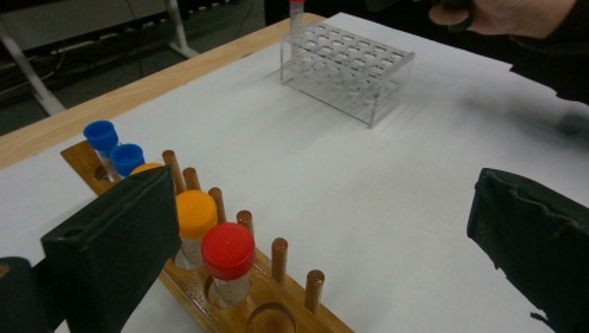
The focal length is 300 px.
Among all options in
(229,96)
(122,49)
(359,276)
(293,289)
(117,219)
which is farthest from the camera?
(122,49)

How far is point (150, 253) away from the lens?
0.073 metres

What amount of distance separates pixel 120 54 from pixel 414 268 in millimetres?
2069

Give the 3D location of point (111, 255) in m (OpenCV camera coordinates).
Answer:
(-0.037, 0.018, 0.060)

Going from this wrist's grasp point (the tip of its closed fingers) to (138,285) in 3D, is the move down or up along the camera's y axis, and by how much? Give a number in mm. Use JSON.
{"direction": "down", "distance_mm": 20}

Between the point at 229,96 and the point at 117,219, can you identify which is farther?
the point at 229,96

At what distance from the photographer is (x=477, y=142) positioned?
364 mm

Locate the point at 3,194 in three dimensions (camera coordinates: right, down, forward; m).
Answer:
(-0.286, 0.027, 0.294)

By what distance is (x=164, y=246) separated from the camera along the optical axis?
7.9 cm

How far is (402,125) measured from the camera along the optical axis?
38.5 cm

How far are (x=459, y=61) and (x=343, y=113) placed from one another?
26.3cm

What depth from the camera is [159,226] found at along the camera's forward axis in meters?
0.076

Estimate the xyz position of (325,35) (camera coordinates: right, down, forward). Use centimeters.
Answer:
(4.2, -17.8, 40.6)

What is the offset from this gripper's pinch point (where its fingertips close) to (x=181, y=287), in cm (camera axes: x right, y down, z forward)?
(-6.6, 5.3, 3.7)

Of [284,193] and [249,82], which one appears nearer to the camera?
[284,193]

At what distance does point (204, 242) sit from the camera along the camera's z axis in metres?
0.120

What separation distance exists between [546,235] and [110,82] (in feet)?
6.190

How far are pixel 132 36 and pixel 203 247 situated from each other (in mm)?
2294

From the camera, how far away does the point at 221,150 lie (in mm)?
346

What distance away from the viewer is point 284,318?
14.5cm

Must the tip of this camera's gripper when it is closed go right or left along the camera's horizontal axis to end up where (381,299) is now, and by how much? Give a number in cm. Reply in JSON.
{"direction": "right", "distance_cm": 5.8}

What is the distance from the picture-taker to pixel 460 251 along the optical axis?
0.862ft

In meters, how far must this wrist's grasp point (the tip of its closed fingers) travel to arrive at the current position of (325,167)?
0.219

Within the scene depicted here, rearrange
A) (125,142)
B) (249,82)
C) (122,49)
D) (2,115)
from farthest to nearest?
1. (122,49)
2. (2,115)
3. (249,82)
4. (125,142)

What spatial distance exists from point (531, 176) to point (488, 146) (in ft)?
0.181

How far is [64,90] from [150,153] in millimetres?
1593

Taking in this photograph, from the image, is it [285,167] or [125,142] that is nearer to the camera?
[285,167]
